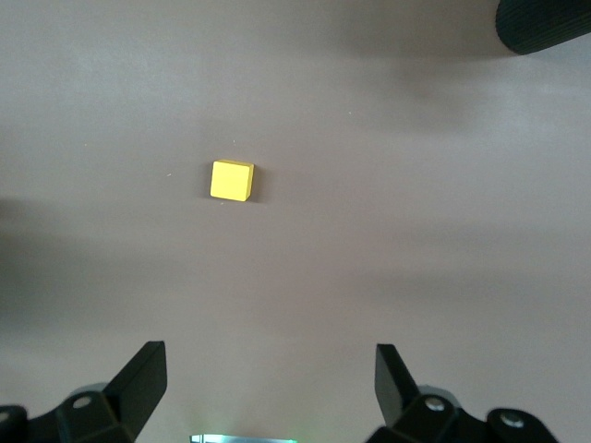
Input: How wide does the hand have to open to take the yellow block? (Unit: cm) Leave out the unit.
Output: 5.4
